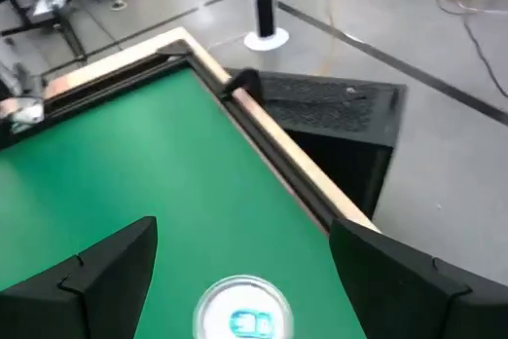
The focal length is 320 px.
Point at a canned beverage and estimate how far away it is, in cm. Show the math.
Position in the image: (243, 312)
Edges: (195, 312), (291, 312)
Size in pixels = 291 - 195 = 96 px
Real size: about 5.4 cm
Depth = focal length * real size / size in pixels = 320 * 5.4 / 96 = 18.0 cm
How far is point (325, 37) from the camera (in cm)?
217.5
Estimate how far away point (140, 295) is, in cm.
9.0
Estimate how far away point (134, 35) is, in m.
2.731
